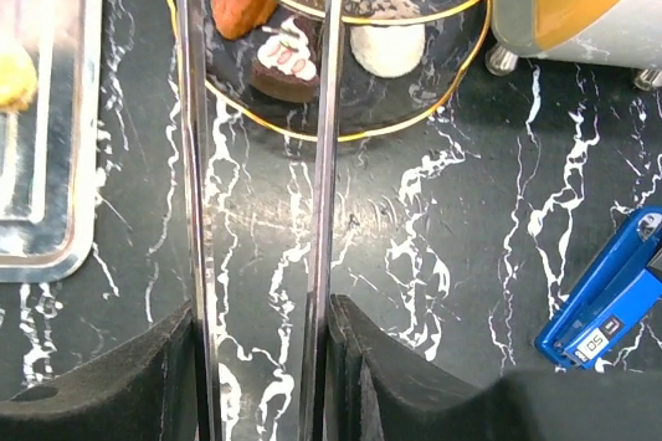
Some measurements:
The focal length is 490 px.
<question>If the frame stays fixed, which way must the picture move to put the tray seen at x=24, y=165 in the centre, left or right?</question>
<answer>Right</answer>
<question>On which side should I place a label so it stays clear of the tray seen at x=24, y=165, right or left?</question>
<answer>Right</answer>
